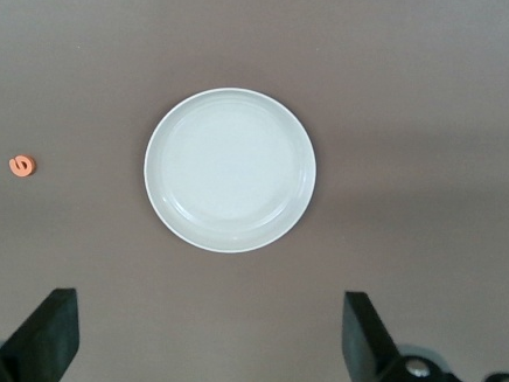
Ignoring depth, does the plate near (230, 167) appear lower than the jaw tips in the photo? no
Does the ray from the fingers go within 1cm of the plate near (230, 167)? no
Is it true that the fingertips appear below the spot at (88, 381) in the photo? no
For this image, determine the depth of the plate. 54.3cm
